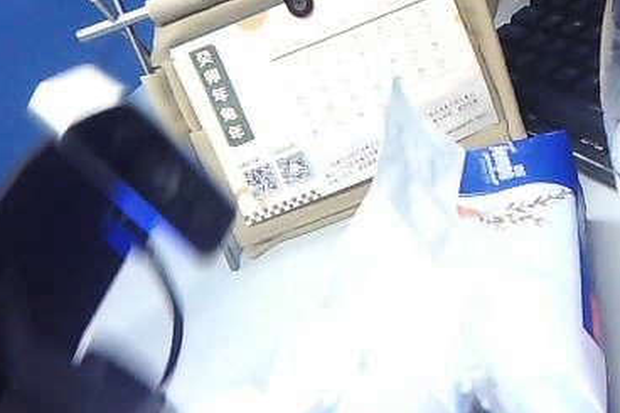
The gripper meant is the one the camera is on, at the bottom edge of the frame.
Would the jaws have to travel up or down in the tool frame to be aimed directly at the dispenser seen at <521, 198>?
In the gripper frame, pointing straight at the dispenser seen at <521, 198> requires the gripper to move down.

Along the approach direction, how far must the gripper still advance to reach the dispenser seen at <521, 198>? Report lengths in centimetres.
Along the tool axis, the dispenser seen at <521, 198> sits beyond the tool tip by 20.5 centimetres.

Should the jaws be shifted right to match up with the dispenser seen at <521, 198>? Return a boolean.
True

